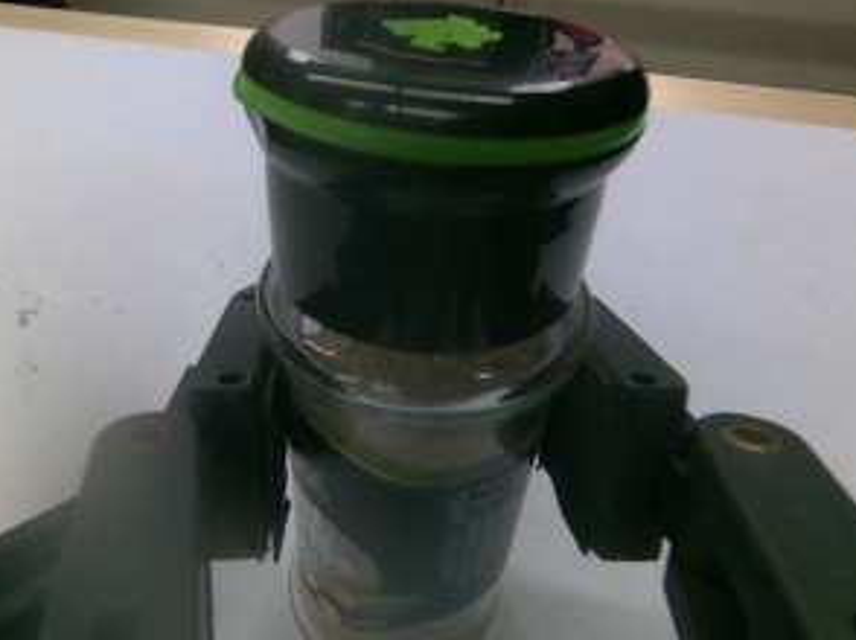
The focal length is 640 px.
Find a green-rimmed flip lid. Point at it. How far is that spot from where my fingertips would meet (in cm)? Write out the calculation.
Where the fingertips would meet: pixel (401, 327), depth ≈ 11.2 cm
Green-rimmed flip lid: pixel (441, 82), depth ≈ 4.7 cm
Forward = object depth - fingertip depth = 4.7 - 11.2 = -6.5 cm
Right of the fingertips ≈ -0.2 cm
Down from the fingertips ≈ -2.2 cm
Total distance = sqrt(forward^2 + right^2 + down^2) = sqrt((-6.5)^2 + (-0.2)^2 + (-2.2)^2) = 6.9 cm
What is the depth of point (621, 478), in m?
0.071
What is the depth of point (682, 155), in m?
0.275
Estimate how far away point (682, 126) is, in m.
0.298
